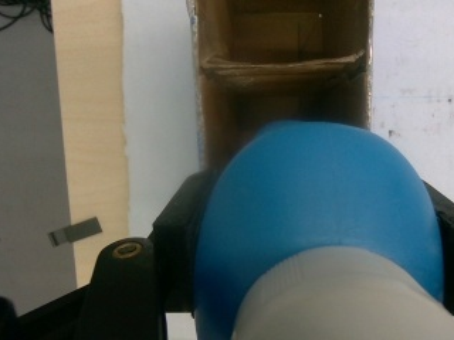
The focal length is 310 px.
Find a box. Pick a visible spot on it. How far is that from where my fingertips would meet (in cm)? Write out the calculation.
Where the fingertips would meet: pixel (296, 190), depth ≈ 11.4 cm
Box: pixel (283, 50), depth ≈ 33.8 cm
Ahead = object depth - fingertip depth = 33.8 - 11.4 = 22.4 cm
Right of the fingertips ≈ 0.5 cm
Down from the fingertips ≈ -14.0 cm
Total distance = sqrt(ahead^2 + right^2 + down^2) = sqrt(22.4^2 + 0.5^2 + (-14.0)^2) = 26.4 cm
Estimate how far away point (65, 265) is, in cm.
105.4
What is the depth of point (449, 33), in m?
0.341
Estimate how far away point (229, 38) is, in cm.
30.1
